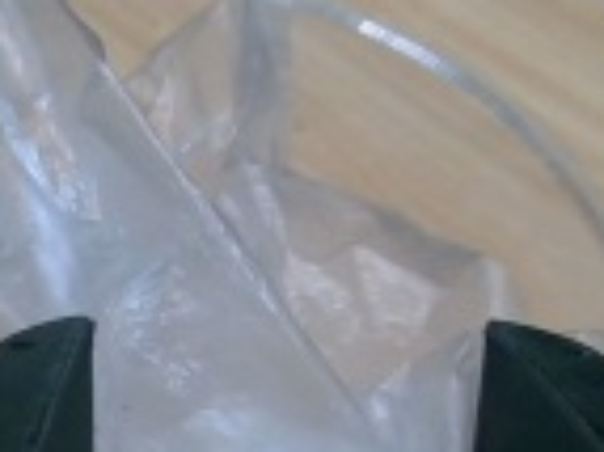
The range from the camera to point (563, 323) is 32.3 cm.
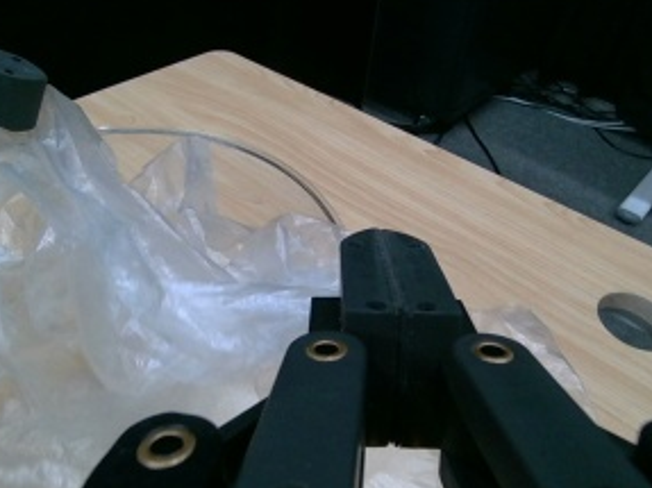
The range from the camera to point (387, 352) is 8.0 cm.
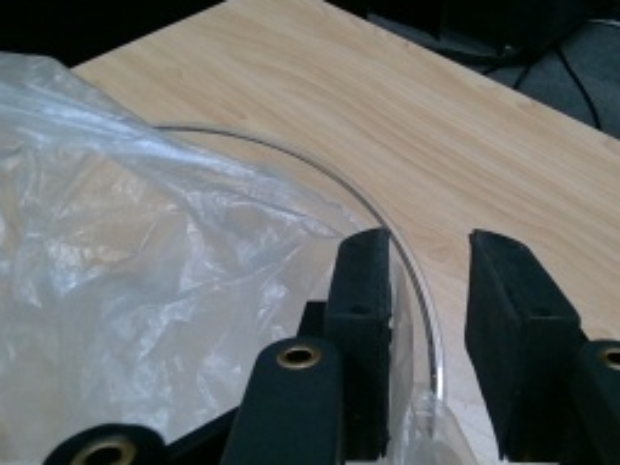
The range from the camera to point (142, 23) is 99.9 cm.
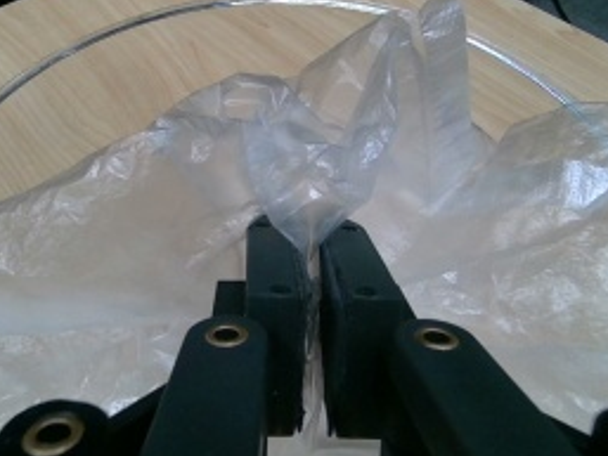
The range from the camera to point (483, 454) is 5.2 cm.
